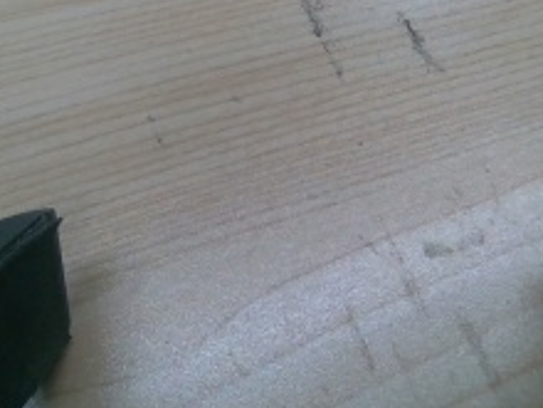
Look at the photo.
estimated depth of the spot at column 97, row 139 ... 11 centimeters
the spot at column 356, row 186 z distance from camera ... 11 centimeters
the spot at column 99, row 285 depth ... 10 centimeters
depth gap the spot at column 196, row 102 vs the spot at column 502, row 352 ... 2 centimeters
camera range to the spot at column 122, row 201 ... 11 centimeters
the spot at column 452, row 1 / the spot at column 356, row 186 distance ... 6 centimeters
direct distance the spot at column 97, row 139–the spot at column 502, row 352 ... 9 centimeters
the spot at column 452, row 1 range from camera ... 13 centimeters
